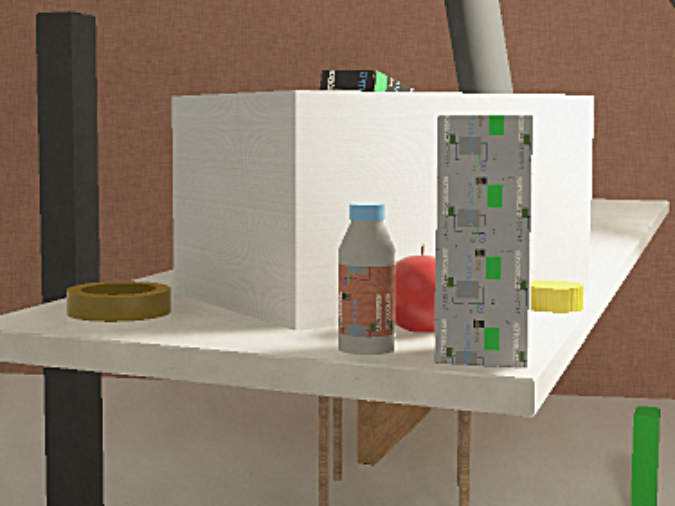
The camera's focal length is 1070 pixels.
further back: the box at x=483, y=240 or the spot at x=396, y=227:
the spot at x=396, y=227
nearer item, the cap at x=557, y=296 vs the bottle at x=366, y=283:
the bottle
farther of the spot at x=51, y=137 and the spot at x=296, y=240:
the spot at x=51, y=137
